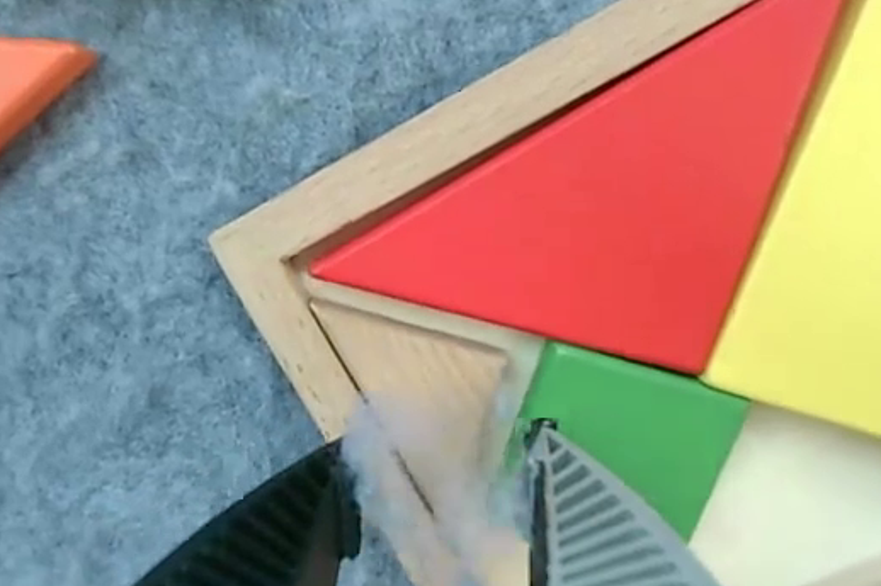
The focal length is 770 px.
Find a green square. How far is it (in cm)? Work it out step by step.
Position in the image: (636, 440)
Edge pixels: (527, 395), (720, 471)
Span in the image = √((720 - 527)² + (471 - 395)²) = 207 px
Physical span ≈ 3.5 cm
Distance = focal length · physical span / span in the image = 770 · 3.5 / 207 = 13.0 cm
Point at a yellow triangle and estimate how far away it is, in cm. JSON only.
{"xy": [849, 253], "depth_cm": 12.1}
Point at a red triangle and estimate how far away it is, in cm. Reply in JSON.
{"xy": [594, 218], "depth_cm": 12.2}
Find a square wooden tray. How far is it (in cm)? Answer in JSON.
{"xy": [272, 269], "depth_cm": 12.7}
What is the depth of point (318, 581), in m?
0.11
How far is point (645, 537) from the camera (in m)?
0.10
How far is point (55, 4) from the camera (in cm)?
12.7
